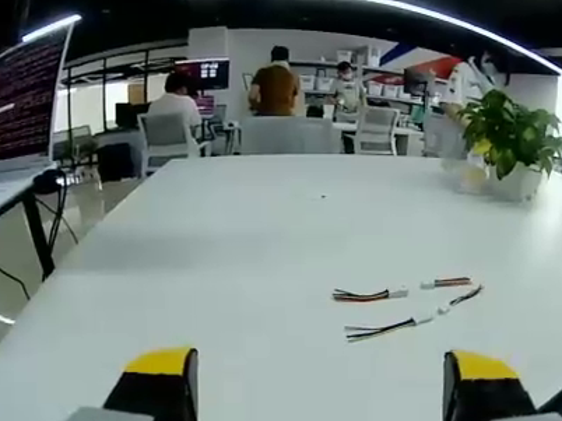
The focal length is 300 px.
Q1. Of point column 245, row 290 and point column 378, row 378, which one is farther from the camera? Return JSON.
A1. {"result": "point column 245, row 290"}

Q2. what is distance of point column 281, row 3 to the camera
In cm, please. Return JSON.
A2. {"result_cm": 431.4}

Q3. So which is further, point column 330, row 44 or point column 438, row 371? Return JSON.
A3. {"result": "point column 330, row 44"}

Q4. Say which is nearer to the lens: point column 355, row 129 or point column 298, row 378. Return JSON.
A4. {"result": "point column 298, row 378"}

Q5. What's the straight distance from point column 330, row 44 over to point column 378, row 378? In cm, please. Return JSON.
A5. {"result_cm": 607.1}

